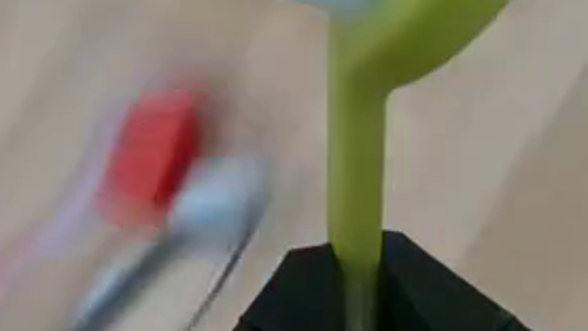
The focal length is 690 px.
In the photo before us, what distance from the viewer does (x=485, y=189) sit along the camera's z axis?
30.8cm

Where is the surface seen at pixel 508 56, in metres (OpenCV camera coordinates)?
(0.095, -0.049, 0.304)

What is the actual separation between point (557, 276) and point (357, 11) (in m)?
0.25

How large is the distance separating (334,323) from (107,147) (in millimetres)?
297

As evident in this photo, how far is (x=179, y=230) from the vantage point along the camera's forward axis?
345 millimetres

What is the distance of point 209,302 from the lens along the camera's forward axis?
1.122ft

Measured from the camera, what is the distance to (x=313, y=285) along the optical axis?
0.283 ft

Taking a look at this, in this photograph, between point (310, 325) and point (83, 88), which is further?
point (83, 88)

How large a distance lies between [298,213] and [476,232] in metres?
0.08

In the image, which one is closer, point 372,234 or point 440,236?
point 372,234

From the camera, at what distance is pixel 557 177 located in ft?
0.98

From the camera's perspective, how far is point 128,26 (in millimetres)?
351

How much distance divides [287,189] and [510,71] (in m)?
0.12

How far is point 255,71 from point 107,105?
0.08 meters

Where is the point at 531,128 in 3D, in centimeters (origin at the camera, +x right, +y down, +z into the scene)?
(10.4, -1.7, 30.3)

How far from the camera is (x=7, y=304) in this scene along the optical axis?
0.37 meters

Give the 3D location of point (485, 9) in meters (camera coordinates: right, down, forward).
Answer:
(0.024, -0.019, 0.085)

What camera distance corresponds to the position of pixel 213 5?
1.113 feet

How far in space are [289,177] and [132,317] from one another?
4.34 inches

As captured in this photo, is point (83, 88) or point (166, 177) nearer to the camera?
point (166, 177)

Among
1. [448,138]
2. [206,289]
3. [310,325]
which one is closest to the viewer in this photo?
[310,325]

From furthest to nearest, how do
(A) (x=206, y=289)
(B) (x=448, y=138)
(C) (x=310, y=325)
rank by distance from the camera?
1. (A) (x=206, y=289)
2. (B) (x=448, y=138)
3. (C) (x=310, y=325)

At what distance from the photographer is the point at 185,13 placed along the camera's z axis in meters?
0.34
